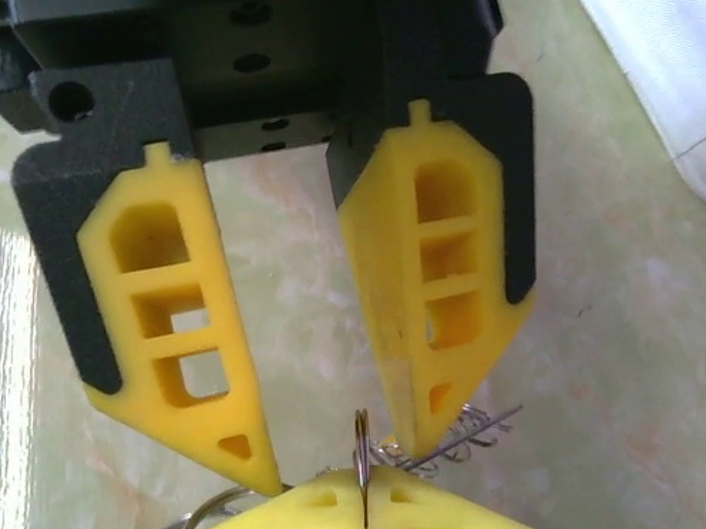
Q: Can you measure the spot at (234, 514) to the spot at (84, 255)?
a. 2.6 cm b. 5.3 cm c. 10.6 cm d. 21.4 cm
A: d
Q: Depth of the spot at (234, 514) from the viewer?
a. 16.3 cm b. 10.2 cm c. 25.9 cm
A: c
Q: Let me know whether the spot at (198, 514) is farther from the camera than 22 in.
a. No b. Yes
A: a
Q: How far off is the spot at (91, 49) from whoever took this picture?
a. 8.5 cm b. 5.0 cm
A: a
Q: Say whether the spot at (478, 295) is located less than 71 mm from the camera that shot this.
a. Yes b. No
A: b
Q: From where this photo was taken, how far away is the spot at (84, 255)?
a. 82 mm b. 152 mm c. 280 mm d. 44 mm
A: a
